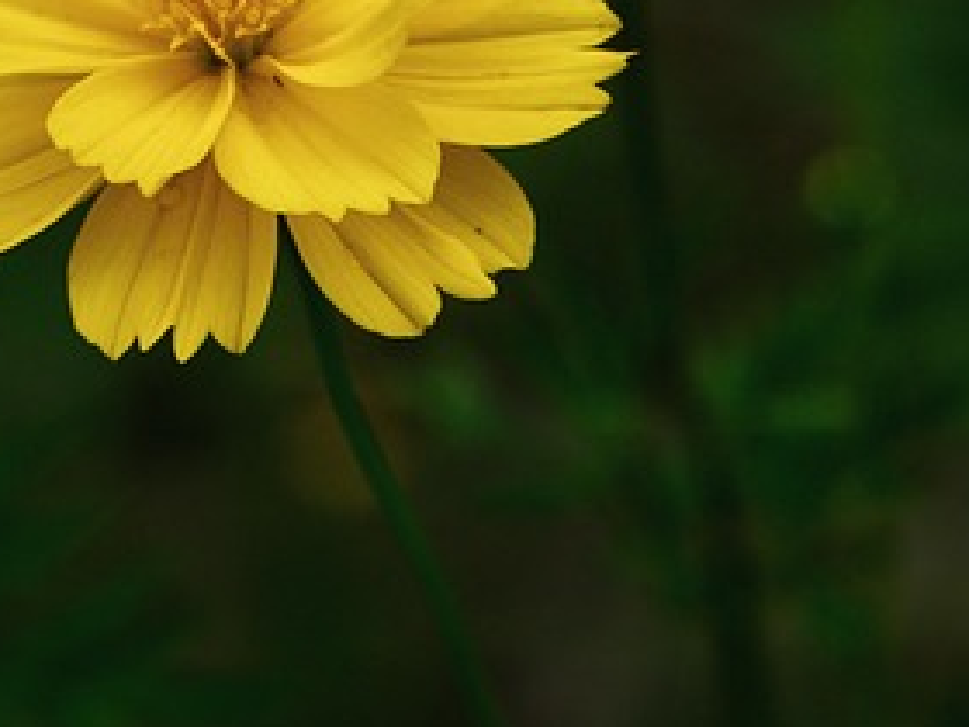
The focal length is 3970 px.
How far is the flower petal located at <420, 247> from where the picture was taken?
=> 0.260 meters.
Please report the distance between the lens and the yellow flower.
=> 0.273 meters.
